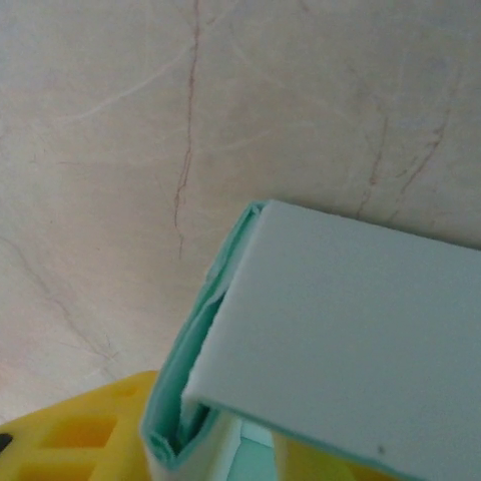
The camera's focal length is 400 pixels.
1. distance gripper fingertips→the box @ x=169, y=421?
4.7 centimeters in a straight line.
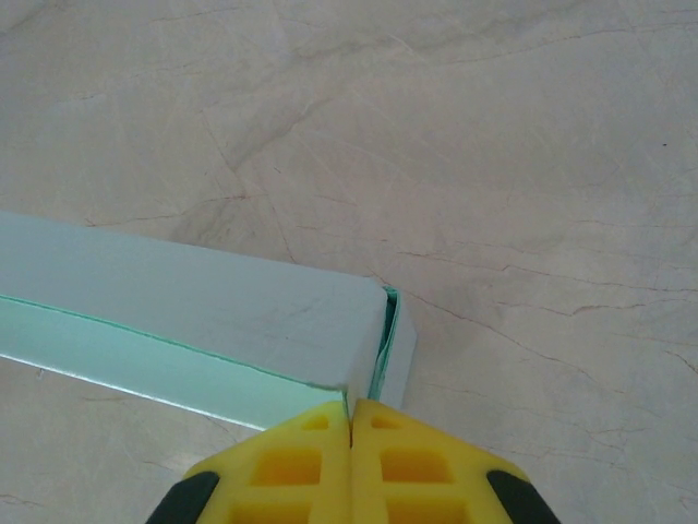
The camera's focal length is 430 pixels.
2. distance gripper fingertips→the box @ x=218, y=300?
4.2 centimeters in a straight line.
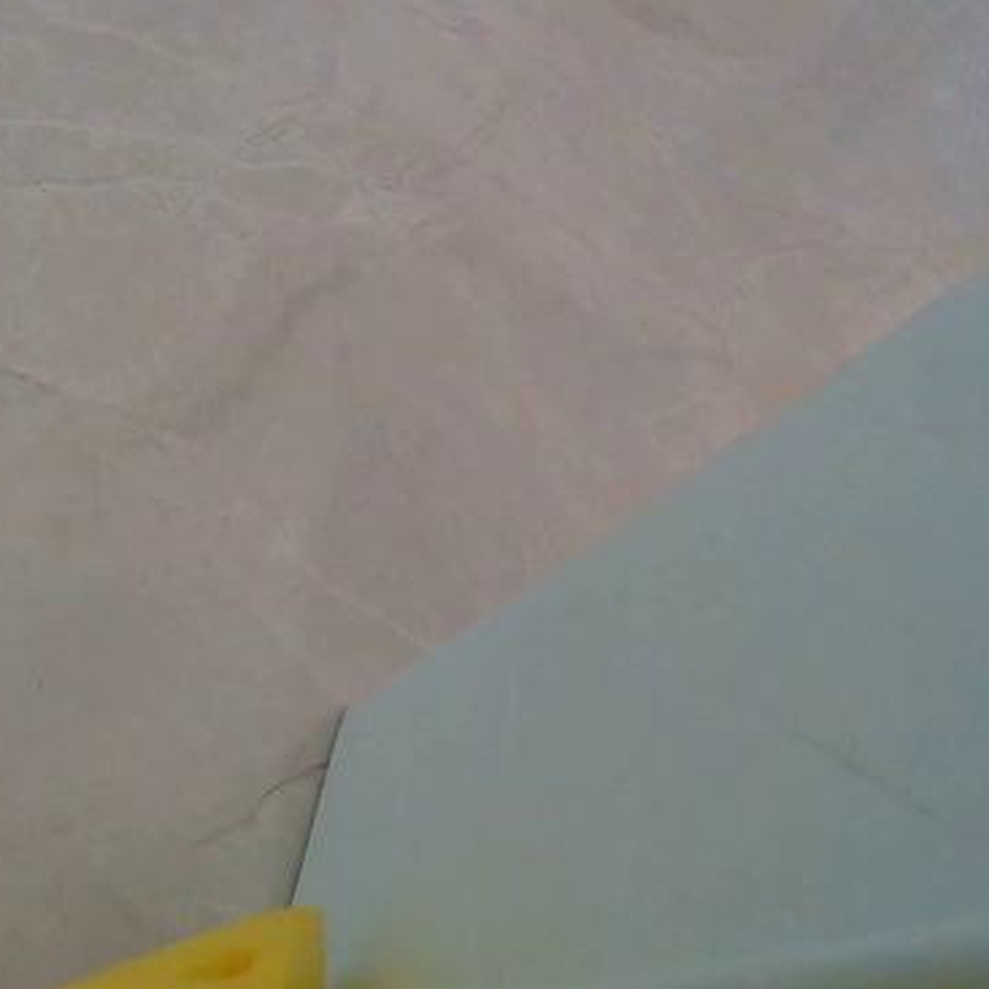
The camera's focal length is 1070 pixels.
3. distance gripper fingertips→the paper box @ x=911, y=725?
5.2 centimeters in a straight line.
